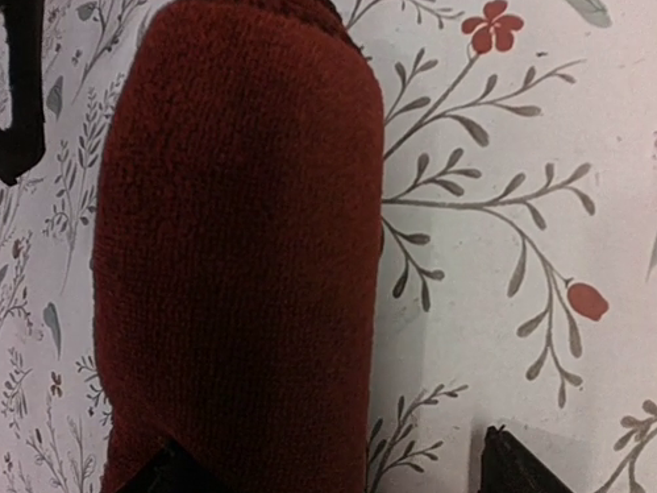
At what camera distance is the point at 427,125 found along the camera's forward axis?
0.379 ft

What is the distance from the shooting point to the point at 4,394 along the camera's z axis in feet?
0.678

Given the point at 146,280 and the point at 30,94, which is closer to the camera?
the point at 146,280

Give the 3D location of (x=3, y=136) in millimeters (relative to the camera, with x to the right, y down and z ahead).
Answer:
(-100, -33, 110)

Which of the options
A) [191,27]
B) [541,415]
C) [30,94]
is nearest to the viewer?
[191,27]

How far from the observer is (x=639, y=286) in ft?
0.281

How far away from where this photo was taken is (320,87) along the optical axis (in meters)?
0.078

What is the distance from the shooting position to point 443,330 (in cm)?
10.6

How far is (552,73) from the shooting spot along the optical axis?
3.98 inches

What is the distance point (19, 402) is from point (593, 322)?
0.866 feet

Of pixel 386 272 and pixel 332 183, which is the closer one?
pixel 332 183

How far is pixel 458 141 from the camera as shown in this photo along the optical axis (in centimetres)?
11.1

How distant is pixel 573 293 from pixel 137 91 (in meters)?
0.102

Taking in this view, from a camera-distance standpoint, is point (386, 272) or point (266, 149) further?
point (386, 272)

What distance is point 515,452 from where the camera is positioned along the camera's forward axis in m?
0.079

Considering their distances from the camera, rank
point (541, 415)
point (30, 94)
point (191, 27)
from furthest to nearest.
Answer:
point (30, 94) → point (541, 415) → point (191, 27)

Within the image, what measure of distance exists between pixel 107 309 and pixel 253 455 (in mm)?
40

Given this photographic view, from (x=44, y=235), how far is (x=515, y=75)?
0.726ft

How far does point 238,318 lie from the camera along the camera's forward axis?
77 millimetres

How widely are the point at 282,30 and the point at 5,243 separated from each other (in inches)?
9.53

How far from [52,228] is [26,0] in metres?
0.120

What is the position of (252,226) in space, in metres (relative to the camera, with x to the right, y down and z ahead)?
(-0.013, -0.003, 0.076)

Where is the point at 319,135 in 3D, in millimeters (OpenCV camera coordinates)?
(-2, -20, 79)
